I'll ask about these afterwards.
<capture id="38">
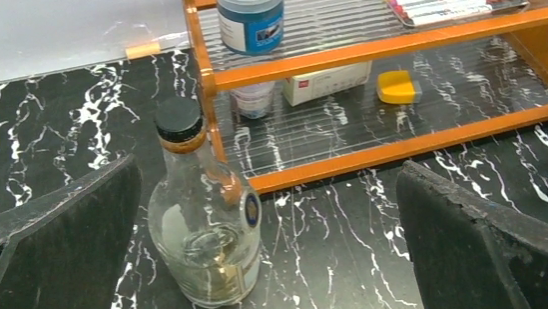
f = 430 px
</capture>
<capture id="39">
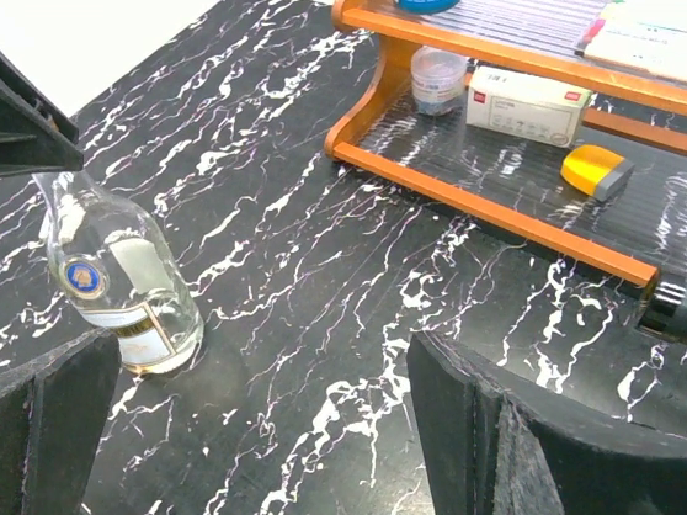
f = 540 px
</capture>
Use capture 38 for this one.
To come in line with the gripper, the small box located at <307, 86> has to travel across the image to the left.
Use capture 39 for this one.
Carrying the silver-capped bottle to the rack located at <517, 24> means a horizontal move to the right in the frame.
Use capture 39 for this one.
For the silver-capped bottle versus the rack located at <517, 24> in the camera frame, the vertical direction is down.
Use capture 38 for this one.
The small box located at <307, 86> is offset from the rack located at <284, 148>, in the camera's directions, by 3 centimetres right, 8 centimetres up and 0 centimetres back.
